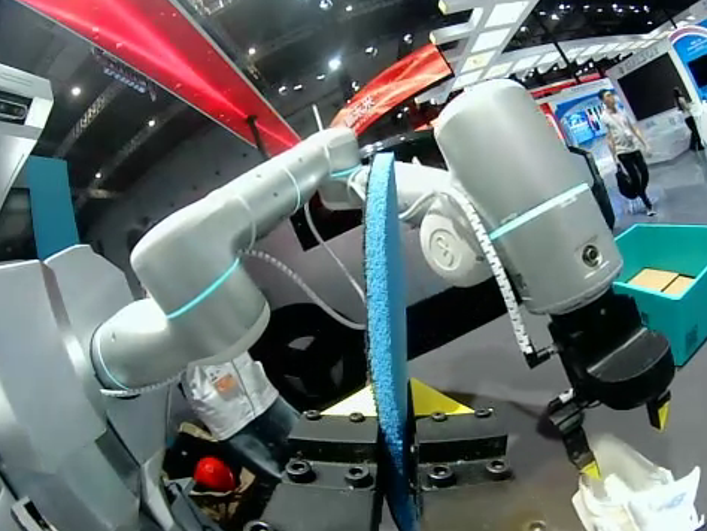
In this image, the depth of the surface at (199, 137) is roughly 610.5 cm.
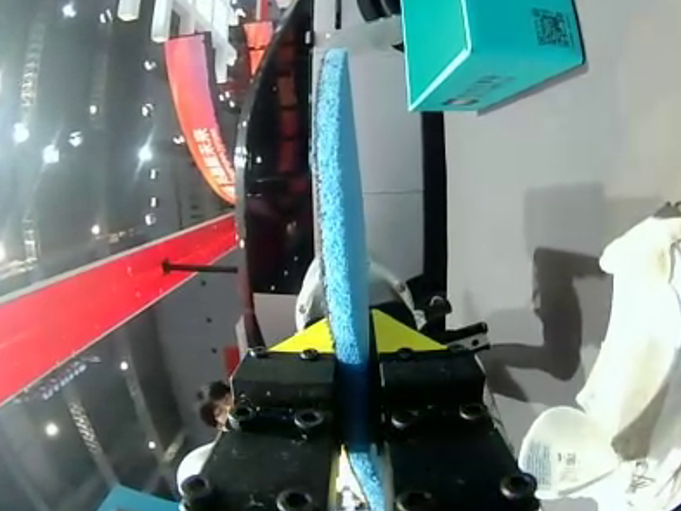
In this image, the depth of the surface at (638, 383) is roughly 16.1 cm.
